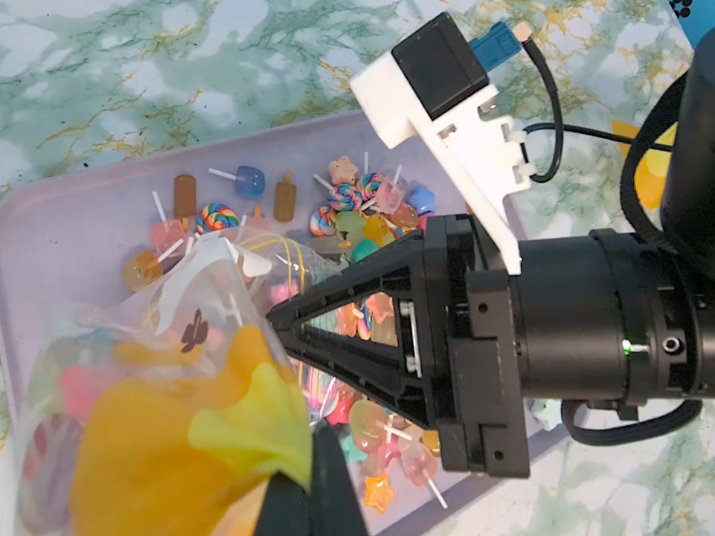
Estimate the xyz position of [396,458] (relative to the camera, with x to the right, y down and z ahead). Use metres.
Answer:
(0.024, 0.116, 0.371)

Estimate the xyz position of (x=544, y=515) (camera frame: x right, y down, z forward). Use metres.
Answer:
(0.130, 0.160, 0.416)

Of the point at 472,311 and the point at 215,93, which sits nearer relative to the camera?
the point at 472,311

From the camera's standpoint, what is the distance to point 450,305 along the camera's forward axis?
198 mm

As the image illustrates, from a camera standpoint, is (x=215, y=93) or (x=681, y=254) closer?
(x=681, y=254)

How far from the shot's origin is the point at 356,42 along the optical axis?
0.420 m

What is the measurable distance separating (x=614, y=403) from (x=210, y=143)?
281 mm

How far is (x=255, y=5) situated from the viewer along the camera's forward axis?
38.2 centimetres

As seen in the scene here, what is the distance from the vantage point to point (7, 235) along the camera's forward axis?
0.284 meters

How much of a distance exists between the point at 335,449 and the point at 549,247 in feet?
0.458

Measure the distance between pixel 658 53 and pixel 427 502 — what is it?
536 mm

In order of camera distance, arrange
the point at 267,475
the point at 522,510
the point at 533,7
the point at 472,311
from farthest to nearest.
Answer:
the point at 533,7, the point at 522,510, the point at 472,311, the point at 267,475

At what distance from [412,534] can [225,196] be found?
0.792 feet

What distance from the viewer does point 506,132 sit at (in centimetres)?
20.3

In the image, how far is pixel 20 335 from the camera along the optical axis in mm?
281

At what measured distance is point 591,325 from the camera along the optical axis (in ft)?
0.613

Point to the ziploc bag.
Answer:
(132, 487)

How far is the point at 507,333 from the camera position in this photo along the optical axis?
16.9 cm
